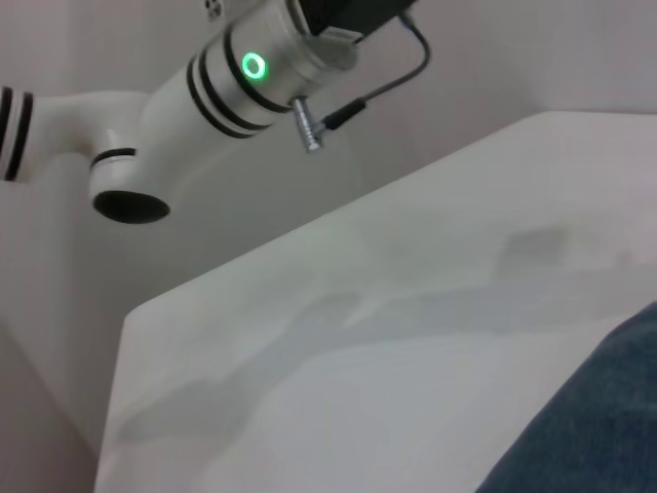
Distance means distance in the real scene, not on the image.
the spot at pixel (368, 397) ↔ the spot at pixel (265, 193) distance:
731 millimeters
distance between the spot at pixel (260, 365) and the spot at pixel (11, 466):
1117 millimeters
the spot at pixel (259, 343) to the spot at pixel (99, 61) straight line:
567 millimeters
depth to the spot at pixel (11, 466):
1325 millimeters
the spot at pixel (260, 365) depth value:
478 millimeters
